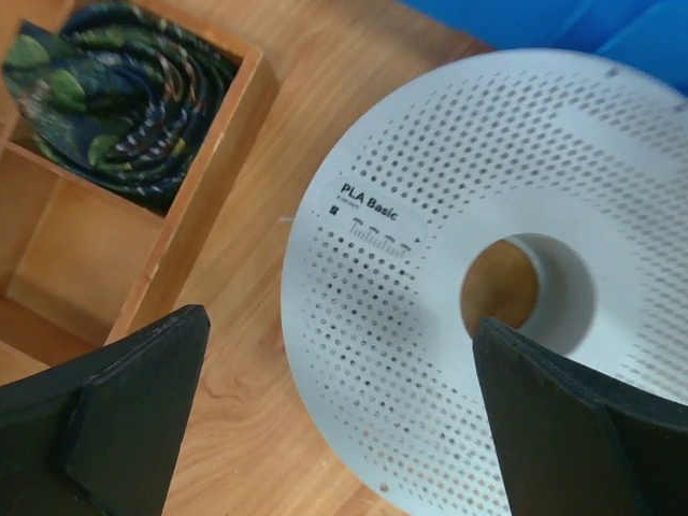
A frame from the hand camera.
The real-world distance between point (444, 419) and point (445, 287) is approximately 0.054 metres.
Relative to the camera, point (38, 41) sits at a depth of 0.185 metres.
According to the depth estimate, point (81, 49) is 0.192 metres from the camera.
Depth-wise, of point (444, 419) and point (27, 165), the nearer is point (444, 419).
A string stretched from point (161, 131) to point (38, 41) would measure 0.057 metres.
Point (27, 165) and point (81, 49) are 0.071 metres apart.
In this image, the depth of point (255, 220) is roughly 0.255 metres.
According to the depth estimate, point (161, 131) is 0.200 metres from the camera.
